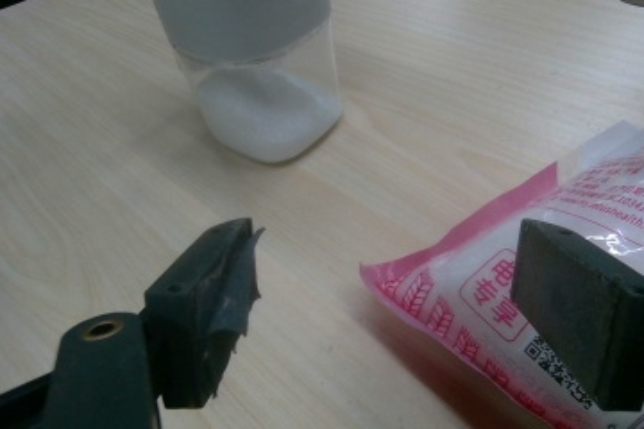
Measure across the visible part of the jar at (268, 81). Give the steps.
Real size ~ 8.1 cm
Edge pixels: (188, 81), (337, 81)
Size in the image = 337 - 188 = 149 px
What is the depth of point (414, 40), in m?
0.309
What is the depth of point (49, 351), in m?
0.168
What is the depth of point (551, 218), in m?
0.136
